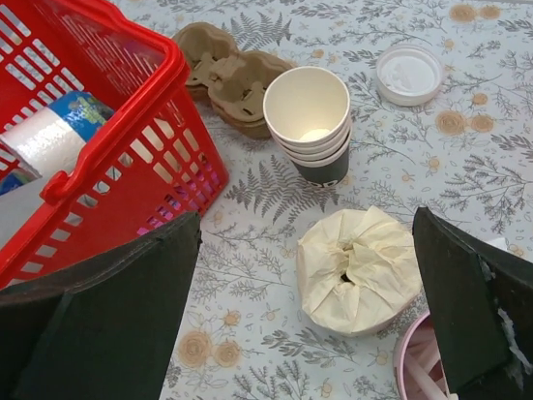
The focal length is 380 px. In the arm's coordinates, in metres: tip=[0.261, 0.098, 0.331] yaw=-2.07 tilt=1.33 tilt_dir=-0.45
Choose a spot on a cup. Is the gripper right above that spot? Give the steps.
Cup: pixel (306, 107)
Going straight down, the gripper lands at: (349, 296)
Gap right in the picture ≈ -0.041 m
Gap up in the picture ≈ 0.205 m
Picture right, in the arm's axes = (cos(yaw), sin(yaw)) = (cos(-2.07), sin(-2.07)) = (-0.479, -0.878)
Picture up, in the arm's axes = (-sin(yaw), cos(yaw)) = (0.878, -0.479)
Move = gap right × picture right + gap up × picture up = -0.041 × (-0.479, -0.878) + 0.205 × (0.878, -0.479) = (0.200, -0.062) m
New position = tip + move = (0.261, 0.098) + (0.200, -0.062) = (0.461, 0.036) m
Distance to move = √(0.200² + (-0.062)²) = 0.209 m
Lined up (within 0.02 m)? 0.209 ≥ 0.02, so no
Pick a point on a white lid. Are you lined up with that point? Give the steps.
White lid: pixel (409, 71)
Going straight down, the gripper lands at: (349, 296)
Gap right in the picture ≈ 0.090 m
Gap up in the picture ≈ 0.318 m
Picture right, in the arm's axes = (cos(yaw), sin(yaw)) = (cos(-2.07), sin(-2.07)) = (-0.479, -0.878)
Picture up, in the arm's axes = (-sin(yaw), cos(yaw)) = (0.878, -0.479)
Move = gap right × picture right + gap up × picture up = 0.090 × (-0.479, -0.878) + 0.318 × (0.878, -0.479) = (0.236, -0.231) m
New position = tip + move = (0.261, 0.098) + (0.236, -0.231) = (0.497, -0.133) m
Distance to move = √(0.236² + (-0.231)²) = 0.330 m
Lined up (within 0.02 m)? 0.330 ≥ 0.02, so no
